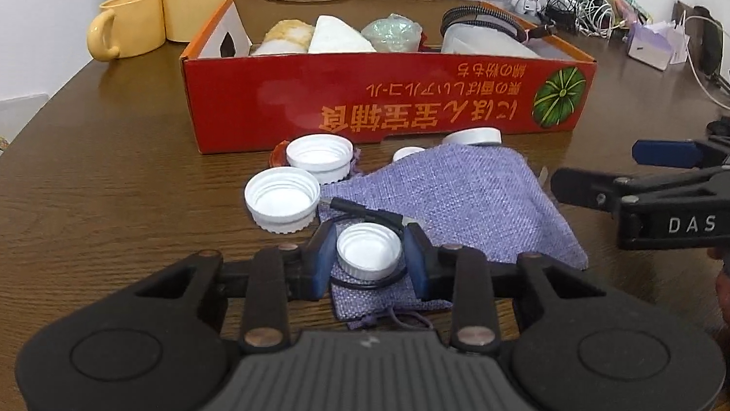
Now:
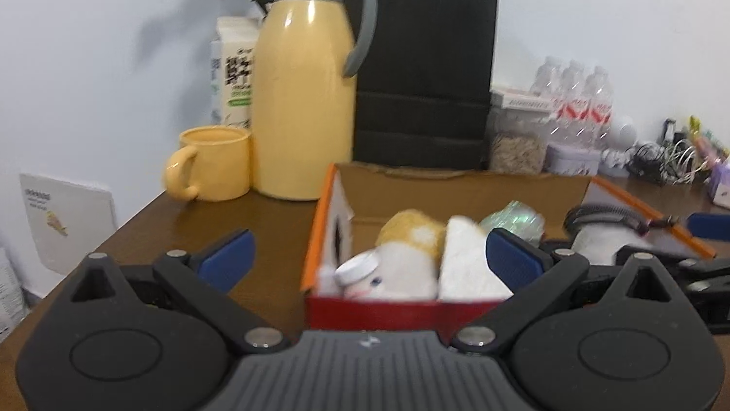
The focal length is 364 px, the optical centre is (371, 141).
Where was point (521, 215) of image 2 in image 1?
[399, 23]
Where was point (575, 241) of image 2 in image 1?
[445, 38]
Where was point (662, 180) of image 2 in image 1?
[576, 30]
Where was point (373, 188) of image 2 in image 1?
[267, 15]
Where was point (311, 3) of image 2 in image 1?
out of view
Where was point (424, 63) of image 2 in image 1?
out of view
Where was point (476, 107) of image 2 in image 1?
out of view
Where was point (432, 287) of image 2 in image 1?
hidden
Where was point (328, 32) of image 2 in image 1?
out of view
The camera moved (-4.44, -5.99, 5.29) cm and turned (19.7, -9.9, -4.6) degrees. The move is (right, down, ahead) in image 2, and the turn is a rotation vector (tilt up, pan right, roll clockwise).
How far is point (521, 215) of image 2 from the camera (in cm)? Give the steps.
In image 1: (399, 23)
Lens distortion: too large to triangulate
Depth by eye ≈ 31.0 cm
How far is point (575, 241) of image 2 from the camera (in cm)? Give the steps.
In image 1: (445, 38)
Lens distortion: too large to triangulate
Depth by eye ≈ 26.2 cm
